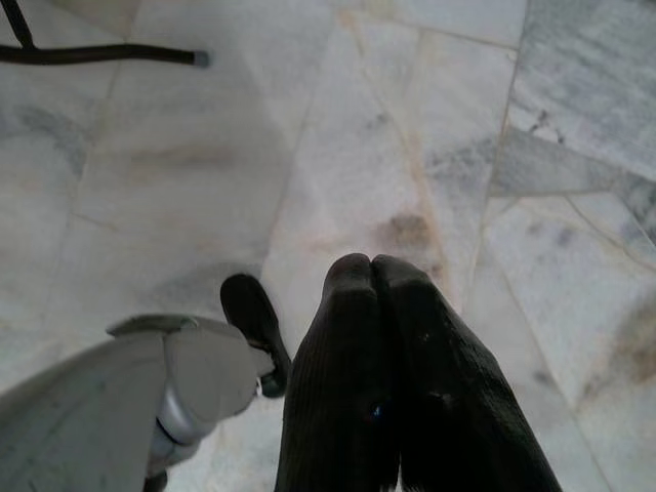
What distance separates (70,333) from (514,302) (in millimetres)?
720

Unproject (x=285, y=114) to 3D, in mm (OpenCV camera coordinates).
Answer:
(-74, -214, 695)

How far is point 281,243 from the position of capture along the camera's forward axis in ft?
2.208

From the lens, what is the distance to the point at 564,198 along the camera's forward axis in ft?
2.282

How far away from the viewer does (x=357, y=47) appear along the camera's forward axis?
70.9 cm

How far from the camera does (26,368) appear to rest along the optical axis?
647mm

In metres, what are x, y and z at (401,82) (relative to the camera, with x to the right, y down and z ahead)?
(0.123, -0.272, 0.706)

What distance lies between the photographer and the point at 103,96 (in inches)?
27.23

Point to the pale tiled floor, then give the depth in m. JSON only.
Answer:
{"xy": [309, 154], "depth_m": 0.689}

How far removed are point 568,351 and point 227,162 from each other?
0.644 meters

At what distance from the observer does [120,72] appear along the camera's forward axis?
69.7 cm

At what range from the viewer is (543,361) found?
2.205 ft

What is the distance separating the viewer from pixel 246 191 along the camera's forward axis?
0.680 meters

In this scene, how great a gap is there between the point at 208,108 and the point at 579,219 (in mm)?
654

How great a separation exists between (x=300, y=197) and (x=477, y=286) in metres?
0.325
